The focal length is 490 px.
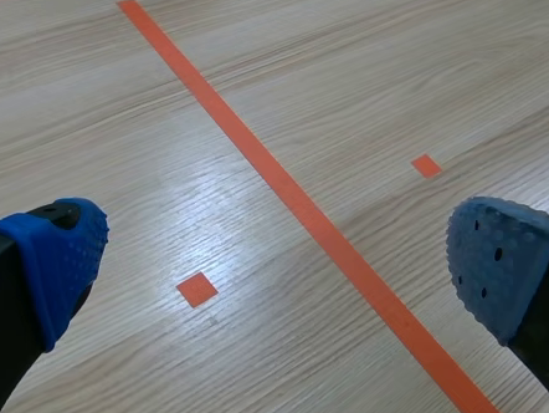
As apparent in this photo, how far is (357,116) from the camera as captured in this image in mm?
426

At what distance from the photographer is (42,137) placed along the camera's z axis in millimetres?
374

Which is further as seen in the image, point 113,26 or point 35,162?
point 113,26

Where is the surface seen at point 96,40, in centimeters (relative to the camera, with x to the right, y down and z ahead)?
(-16.8, -15.6, 44.5)

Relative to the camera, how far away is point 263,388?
289 mm

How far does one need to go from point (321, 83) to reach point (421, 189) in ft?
0.44

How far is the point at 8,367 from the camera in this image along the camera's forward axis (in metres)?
0.08

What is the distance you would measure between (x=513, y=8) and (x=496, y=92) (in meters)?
0.15

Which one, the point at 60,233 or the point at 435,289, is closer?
the point at 60,233

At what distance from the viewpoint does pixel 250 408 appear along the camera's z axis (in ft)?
0.92

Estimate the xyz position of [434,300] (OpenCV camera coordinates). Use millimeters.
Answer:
(106, 63, 336)

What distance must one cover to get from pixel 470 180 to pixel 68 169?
0.31m

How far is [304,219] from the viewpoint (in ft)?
1.18

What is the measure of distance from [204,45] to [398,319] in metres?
0.30

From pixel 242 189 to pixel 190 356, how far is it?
0.427 feet

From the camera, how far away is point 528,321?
95 millimetres

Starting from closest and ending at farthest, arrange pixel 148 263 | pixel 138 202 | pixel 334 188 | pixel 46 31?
pixel 148 263 → pixel 138 202 → pixel 334 188 → pixel 46 31

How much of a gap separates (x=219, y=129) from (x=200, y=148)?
0.083 feet

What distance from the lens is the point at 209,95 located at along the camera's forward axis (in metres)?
0.42

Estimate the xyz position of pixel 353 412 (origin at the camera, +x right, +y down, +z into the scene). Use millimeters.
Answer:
(45, 120, 288)

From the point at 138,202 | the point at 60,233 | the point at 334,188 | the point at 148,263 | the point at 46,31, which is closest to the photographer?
the point at 60,233

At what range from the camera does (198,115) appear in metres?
0.41

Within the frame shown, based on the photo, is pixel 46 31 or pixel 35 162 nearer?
pixel 35 162
